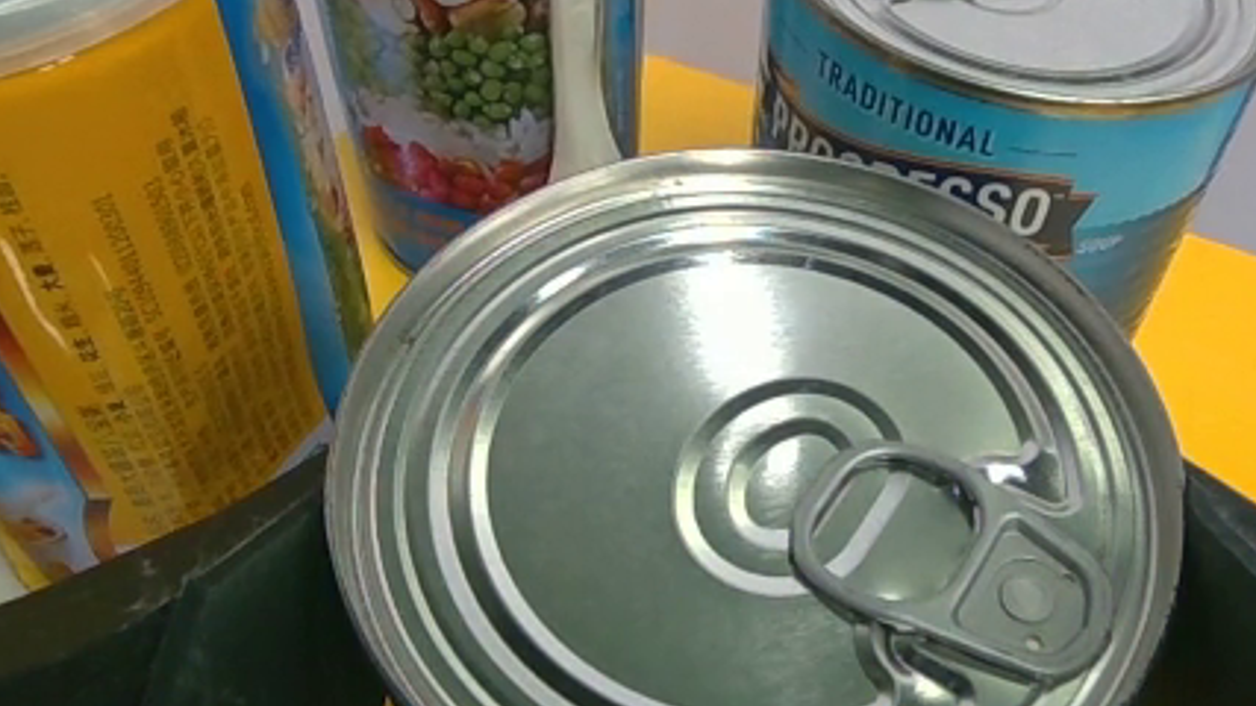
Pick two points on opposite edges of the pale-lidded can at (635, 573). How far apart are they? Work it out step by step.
True size ≈ 7.4 cm
Opposite edges: (339, 573), (1175, 573)
Apparent size = 1175 − 339 = 836 px
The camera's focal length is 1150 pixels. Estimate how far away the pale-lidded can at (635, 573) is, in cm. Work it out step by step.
Distance from the camera = focal length × true size / apparent size = 1150 × 7.4 / 836 = 10.2 cm
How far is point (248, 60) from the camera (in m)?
0.132
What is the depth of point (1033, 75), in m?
0.165
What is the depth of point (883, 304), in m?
0.120
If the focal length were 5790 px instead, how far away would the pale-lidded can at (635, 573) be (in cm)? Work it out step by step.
Distance from the camera = focal length × true size / apparent size = 5790 × 7.4 / 836 = 51.3 cm
